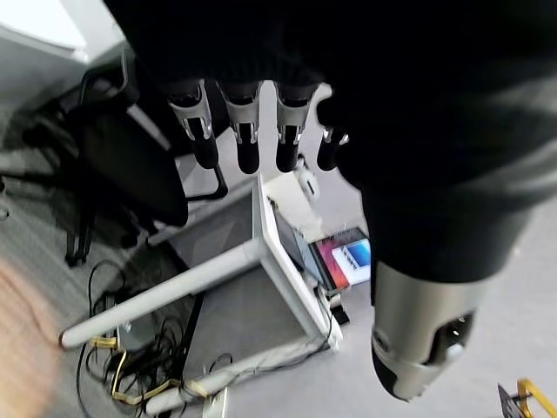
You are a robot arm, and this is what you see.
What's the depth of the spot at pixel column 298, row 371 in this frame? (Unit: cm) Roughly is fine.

84

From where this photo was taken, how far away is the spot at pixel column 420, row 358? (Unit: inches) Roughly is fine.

3

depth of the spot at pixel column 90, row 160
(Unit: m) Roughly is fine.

0.72

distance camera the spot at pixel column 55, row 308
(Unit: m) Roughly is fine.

0.77

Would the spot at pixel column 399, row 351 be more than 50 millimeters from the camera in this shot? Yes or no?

Yes

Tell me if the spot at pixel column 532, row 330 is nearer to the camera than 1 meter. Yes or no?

Yes

